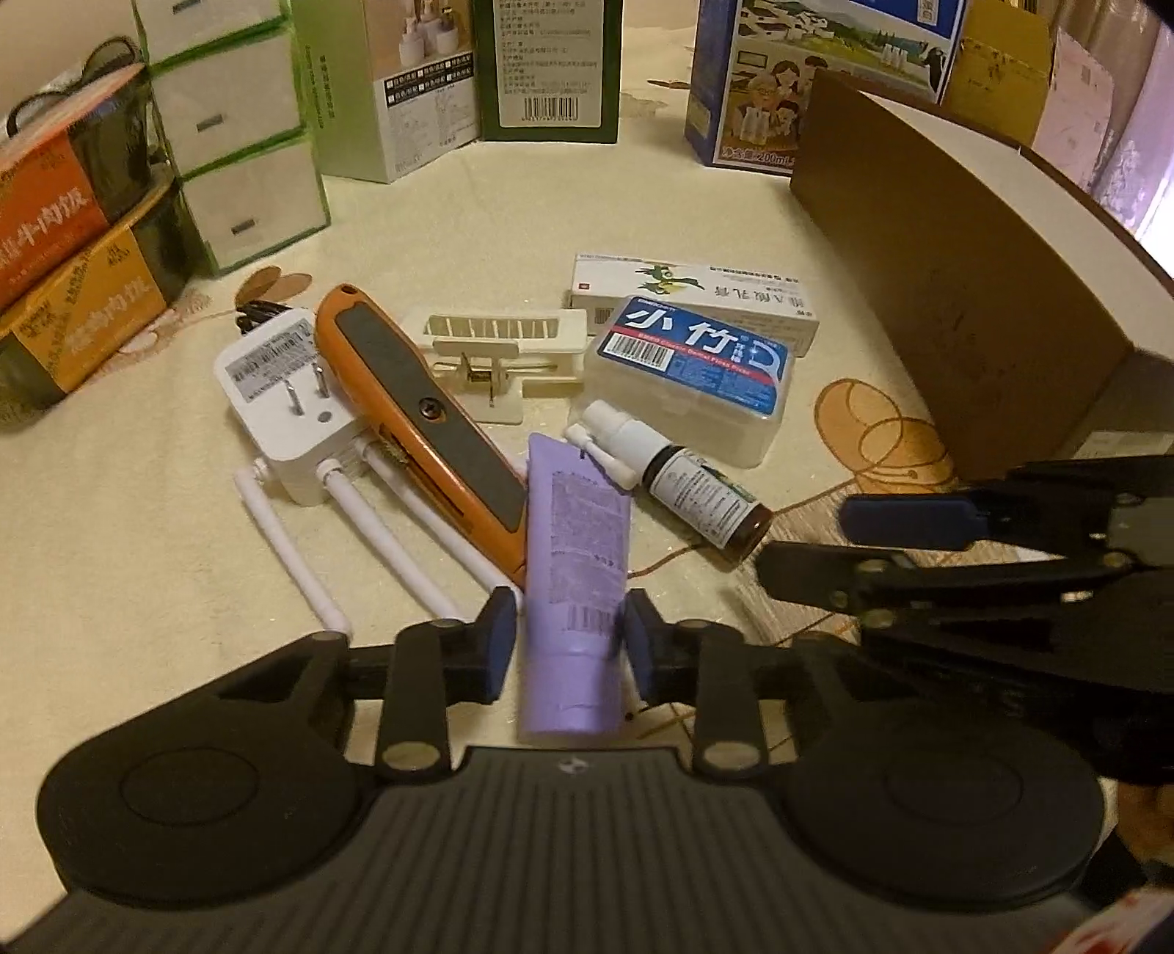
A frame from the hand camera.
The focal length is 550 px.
Q1. Which side of the image centre is crowded by the white plug adapter, right or left?
A1. Left

Q2. If the camera were pointing due north, would the white plug adapter be east or west of the purple tube?
A2. West

